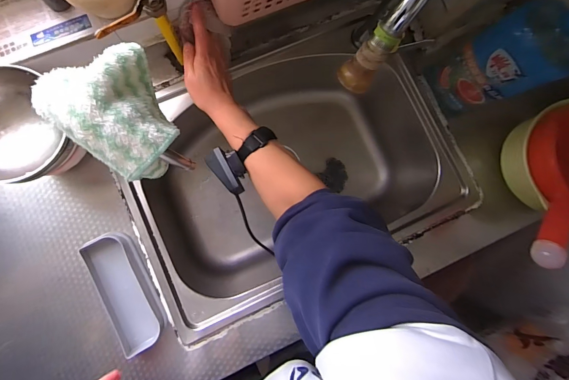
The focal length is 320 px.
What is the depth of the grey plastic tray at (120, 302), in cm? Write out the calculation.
Endpoints: (101, 235), (150, 347)
Actual size: about 19.5 cm
Size in the image = sqrt((150 - 101)^2 + (347 - 235)^2) = 122 px
Distance = focal length * actual size / size in the image = 320 * 19.5 / 122 = 51.1 cm
